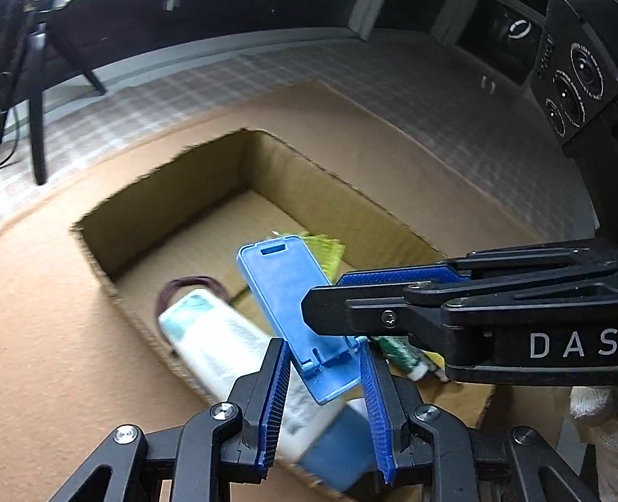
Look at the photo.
far object pixel (535, 182) vs pixel (52, 266): pixel (535, 182)
measured depth of pixel (396, 421): 7.1 cm
lens-to-pixel (306, 257) distance: 13.4 cm
